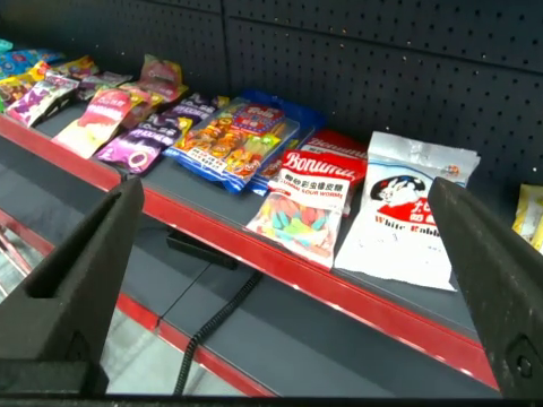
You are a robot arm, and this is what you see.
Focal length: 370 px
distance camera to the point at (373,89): 616 millimeters
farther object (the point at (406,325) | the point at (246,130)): the point at (246,130)
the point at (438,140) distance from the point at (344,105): 165 millimeters
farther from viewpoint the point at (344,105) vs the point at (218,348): the point at (218,348)
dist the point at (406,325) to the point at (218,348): 504 millimeters
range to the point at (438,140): 615 millimeters
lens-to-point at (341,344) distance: 826 millimeters
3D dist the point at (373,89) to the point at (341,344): 539 millimeters
